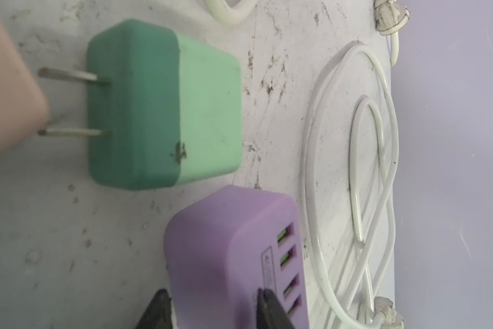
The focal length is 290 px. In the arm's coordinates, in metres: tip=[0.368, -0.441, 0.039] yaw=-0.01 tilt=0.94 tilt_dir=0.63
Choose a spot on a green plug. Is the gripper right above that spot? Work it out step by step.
Green plug: at (165, 117)
Spot straight below the gripper: (216, 309)
Error right in the image ≈ -0.026 m
Error up in the image ≈ 0.056 m
Image right, in the arm's axes = (cos(yaw), sin(yaw)) = (cos(-0.01), sin(-0.01)) = (1.000, -0.010)
Image up, in the arm's axes = (-sin(yaw), cos(yaw)) = (0.010, 1.000)
Move = error right × image right + error up × image up = -0.026 × (1.000, -0.010) + 0.056 × (0.010, 1.000) = (-0.025, 0.056) m
New position = tip + move = (0.368, -0.441) + (-0.025, 0.056) = (0.343, -0.385) m
Distance to move = √((-0.025)² + 0.056²) = 0.061 m
Lined up (within 0.02 m)? 0.061 ≥ 0.02, so no
